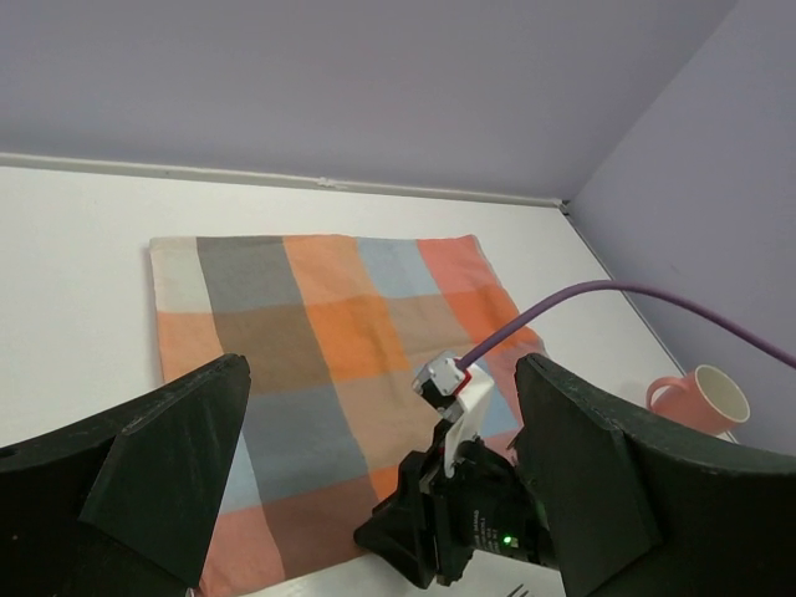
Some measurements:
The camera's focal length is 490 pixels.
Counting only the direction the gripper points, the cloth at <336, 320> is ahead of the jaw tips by 258 millimetres.
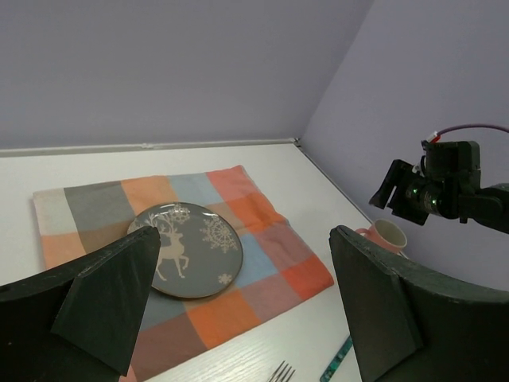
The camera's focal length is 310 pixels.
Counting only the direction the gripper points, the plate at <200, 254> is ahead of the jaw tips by 196 millimetres.
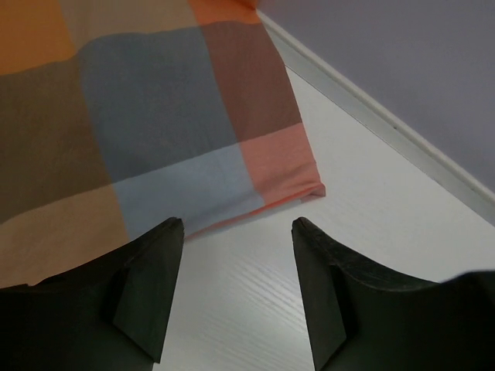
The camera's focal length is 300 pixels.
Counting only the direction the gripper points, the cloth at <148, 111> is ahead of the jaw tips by 112 millimetres.
